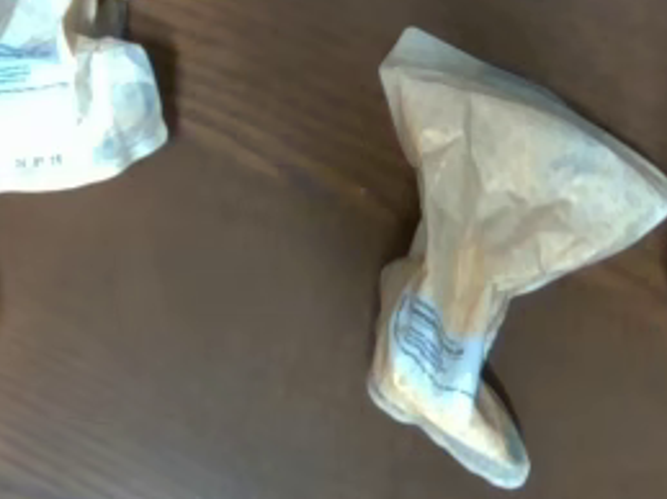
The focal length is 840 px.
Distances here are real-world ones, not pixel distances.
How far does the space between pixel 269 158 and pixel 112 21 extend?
0.343 feet

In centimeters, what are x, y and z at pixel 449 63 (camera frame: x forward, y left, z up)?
(43.3, -5.7, 9.3)

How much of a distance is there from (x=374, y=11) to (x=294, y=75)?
5.6cm

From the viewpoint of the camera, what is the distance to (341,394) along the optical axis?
0.40 m

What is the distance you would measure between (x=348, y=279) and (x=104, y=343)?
0.12m

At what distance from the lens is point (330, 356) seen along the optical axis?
1.319ft

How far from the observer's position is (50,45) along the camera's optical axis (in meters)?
0.36

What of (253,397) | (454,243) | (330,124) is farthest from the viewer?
(330,124)

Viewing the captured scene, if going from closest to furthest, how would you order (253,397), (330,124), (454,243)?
(454,243)
(253,397)
(330,124)

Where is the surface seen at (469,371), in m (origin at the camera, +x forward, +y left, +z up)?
(0.347, -0.056, -0.051)

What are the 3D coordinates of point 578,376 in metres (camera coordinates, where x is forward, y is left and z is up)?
(0.410, -0.118, -0.062)

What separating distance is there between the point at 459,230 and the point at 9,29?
218 millimetres

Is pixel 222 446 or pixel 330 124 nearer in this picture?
pixel 222 446

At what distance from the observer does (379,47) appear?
1.452 ft

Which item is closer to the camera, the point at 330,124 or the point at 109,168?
the point at 109,168

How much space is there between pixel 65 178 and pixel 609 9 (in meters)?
0.29

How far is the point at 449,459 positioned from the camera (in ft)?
1.30

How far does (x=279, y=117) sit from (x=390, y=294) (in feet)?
0.36

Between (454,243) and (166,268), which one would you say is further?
(166,268)

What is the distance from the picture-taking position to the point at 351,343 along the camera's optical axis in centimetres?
40.5

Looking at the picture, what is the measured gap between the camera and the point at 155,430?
0.39m

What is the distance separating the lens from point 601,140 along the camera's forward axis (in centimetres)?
40.1

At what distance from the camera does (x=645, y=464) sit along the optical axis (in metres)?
0.40
